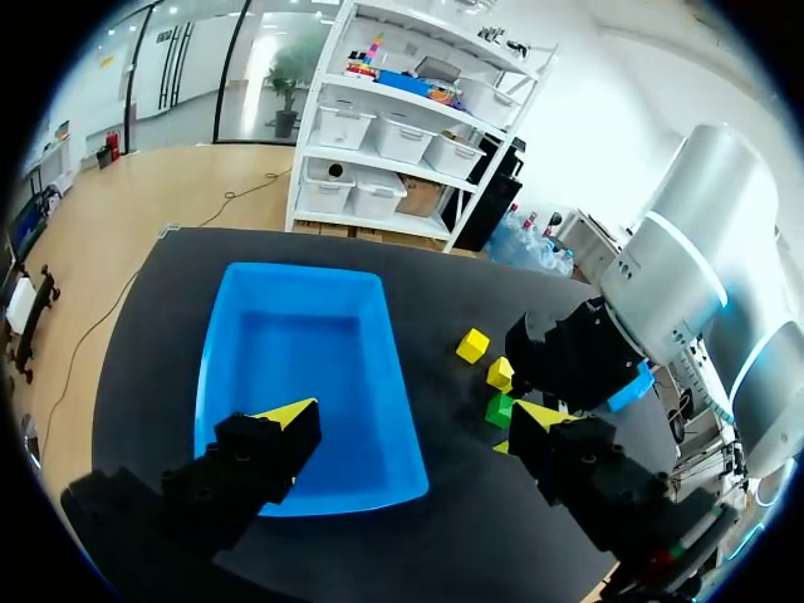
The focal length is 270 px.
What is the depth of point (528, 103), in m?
1.064
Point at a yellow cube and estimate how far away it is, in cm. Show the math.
Pixel: (472, 346)
Edge pixels: (465, 358), (482, 333)
Apparent span = sqrt((482 - 465)^2 + (358 - 333)^2) = 30 px
True span ≈ 4.1 cm
Depth = focal length * true span / apparent span = 270 * 4.1 / 30 = 36.9 cm
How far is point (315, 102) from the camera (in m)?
0.916
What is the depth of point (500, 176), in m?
1.566
